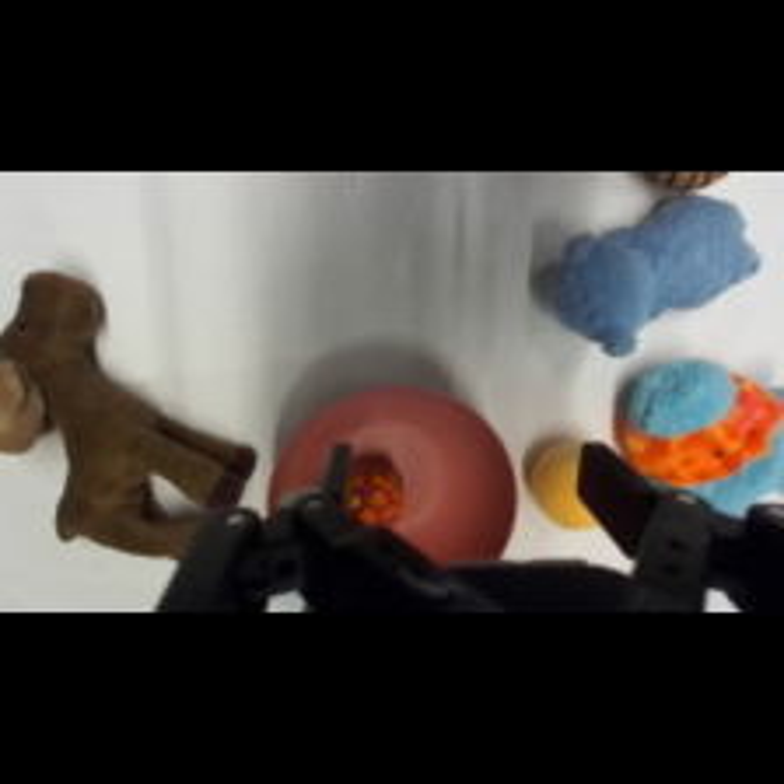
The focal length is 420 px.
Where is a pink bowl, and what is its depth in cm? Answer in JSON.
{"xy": [460, 474], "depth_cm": 34.3}
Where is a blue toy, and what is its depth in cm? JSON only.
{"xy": [691, 250], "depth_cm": 28.7}
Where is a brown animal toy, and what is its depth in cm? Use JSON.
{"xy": [50, 376], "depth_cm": 27.2}
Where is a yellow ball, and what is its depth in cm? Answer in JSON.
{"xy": [554, 481], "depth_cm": 32.5}
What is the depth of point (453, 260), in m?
0.325
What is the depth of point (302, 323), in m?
0.323
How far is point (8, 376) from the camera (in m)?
0.258
